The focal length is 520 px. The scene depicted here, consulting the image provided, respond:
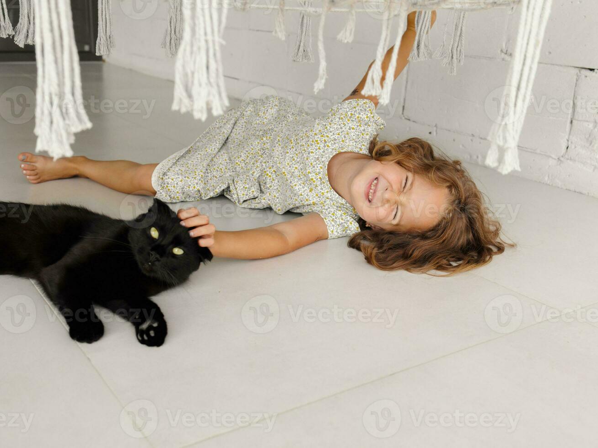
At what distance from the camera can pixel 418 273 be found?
1235mm

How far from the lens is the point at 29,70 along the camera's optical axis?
4.04 meters

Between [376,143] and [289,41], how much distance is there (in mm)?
1636

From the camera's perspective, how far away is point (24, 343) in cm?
86

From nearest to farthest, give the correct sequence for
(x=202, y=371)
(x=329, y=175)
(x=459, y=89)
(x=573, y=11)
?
(x=202, y=371), (x=329, y=175), (x=573, y=11), (x=459, y=89)

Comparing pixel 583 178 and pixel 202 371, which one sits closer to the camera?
pixel 202 371

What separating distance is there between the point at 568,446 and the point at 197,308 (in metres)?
0.65

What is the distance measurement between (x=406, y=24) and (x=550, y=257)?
907 millimetres

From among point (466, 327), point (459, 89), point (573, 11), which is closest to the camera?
point (466, 327)

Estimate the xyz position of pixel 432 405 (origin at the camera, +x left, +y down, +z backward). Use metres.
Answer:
(-0.20, 0.27, -0.78)

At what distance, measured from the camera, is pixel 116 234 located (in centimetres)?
104

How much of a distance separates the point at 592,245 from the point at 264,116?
1.06 meters

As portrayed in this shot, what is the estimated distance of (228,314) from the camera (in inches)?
39.3

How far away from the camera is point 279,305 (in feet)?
3.42

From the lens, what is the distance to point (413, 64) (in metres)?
2.38

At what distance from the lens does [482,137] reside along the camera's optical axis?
2.19 metres

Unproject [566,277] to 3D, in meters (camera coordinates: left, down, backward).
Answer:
(-0.63, 0.13, -1.24)

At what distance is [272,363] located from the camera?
859 millimetres

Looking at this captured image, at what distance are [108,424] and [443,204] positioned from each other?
3.09 feet

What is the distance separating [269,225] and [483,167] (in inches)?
45.4

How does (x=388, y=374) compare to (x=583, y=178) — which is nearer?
(x=388, y=374)

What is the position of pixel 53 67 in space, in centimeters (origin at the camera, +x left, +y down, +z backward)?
(32, -20, -68)

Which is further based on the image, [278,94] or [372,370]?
[278,94]
